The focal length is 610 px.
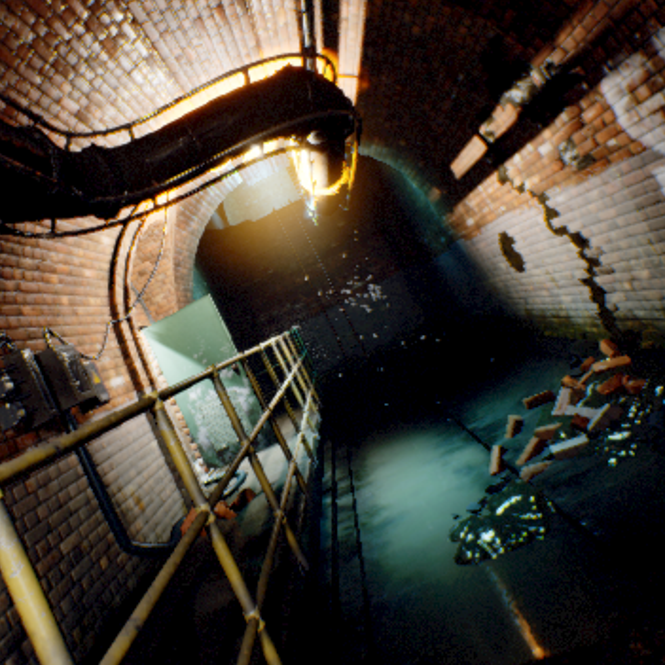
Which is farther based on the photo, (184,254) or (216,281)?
(216,281)

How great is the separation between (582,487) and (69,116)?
499 cm

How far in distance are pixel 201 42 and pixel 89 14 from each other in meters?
1.19

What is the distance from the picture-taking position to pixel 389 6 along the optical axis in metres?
5.16

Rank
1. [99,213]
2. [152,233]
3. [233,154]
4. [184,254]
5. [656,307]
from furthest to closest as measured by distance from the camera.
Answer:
[184,254] → [152,233] → [656,307] → [233,154] → [99,213]

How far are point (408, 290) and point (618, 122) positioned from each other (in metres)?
10.2

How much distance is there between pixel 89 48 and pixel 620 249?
4544 mm

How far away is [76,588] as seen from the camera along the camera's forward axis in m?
3.72

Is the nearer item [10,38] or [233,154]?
[10,38]

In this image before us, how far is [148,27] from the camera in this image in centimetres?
431

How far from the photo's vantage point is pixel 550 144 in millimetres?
5561

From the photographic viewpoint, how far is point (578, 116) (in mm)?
4900

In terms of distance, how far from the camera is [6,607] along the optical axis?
3.03 meters

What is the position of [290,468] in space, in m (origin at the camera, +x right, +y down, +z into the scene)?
(-0.35, 1.05, 4.73)

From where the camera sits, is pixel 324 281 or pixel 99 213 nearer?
pixel 99 213

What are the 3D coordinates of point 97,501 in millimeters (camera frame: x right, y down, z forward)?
(-1803, 1286, 4439)

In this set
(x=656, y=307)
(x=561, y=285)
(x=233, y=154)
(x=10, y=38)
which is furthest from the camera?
(x=561, y=285)

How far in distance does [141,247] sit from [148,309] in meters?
0.99

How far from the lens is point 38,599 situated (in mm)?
1183

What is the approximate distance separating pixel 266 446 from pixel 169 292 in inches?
99.5

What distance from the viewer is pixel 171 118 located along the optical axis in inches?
241

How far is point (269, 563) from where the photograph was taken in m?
2.96

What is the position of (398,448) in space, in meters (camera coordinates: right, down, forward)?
(0.89, 1.67, 9.21)
